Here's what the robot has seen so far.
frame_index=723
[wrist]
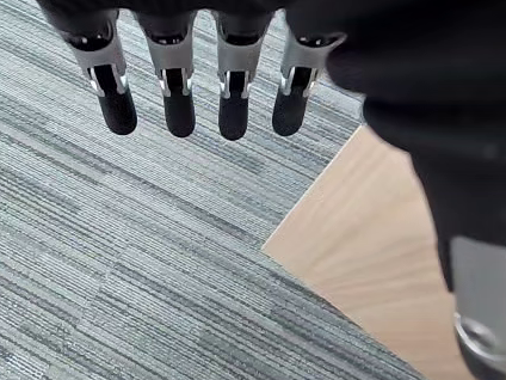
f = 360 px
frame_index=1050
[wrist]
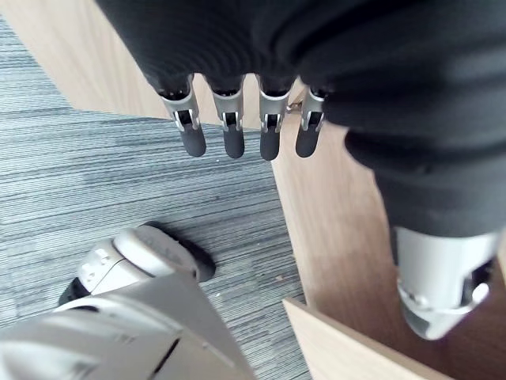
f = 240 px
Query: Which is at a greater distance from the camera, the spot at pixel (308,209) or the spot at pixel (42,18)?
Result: the spot at pixel (308,209)
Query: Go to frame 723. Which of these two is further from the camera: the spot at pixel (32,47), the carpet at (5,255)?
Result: the spot at pixel (32,47)
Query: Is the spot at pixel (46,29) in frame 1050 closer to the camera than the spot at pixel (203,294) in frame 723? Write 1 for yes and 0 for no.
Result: 1
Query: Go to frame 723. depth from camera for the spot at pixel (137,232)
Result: 52.5 cm
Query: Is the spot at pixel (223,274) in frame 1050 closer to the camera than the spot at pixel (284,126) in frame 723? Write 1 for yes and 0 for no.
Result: 0
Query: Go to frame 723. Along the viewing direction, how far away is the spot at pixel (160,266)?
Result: 51.0 cm
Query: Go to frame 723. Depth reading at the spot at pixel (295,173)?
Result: 62.5 cm
